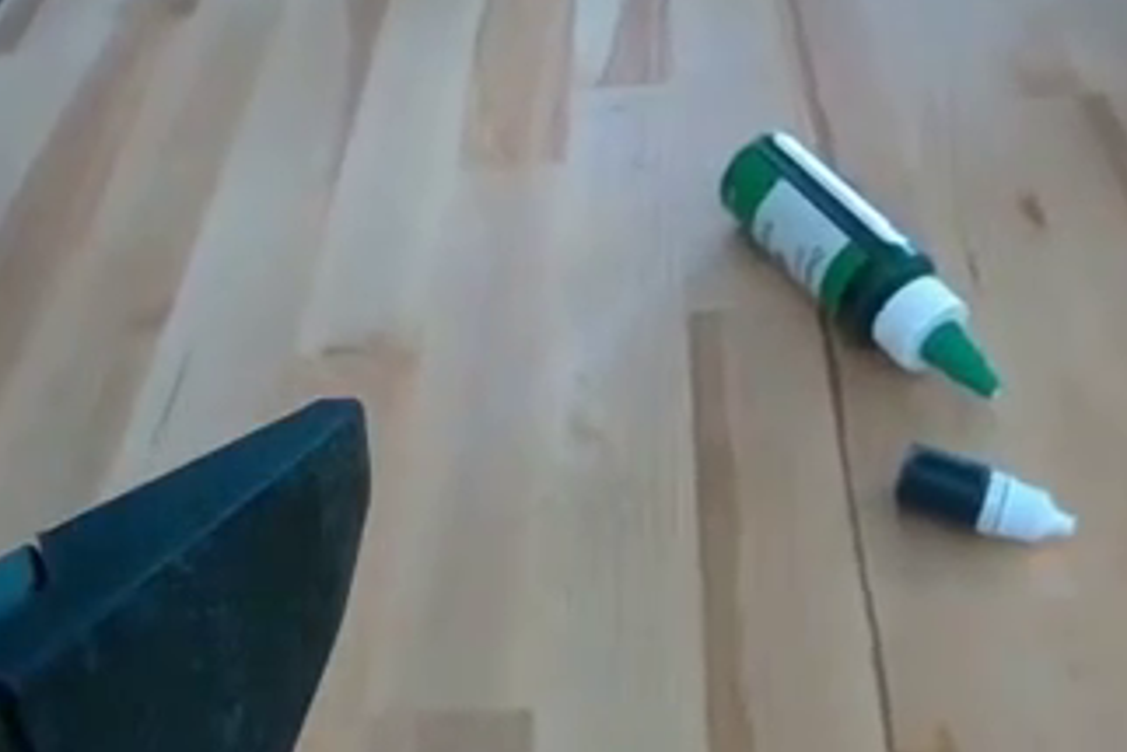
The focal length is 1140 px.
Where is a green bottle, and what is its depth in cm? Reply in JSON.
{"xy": [838, 246], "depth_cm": 35.9}
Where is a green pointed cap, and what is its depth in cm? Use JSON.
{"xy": [953, 355], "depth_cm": 34.0}
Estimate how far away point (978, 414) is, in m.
0.350
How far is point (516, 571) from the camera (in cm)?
31.4
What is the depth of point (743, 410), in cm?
35.2
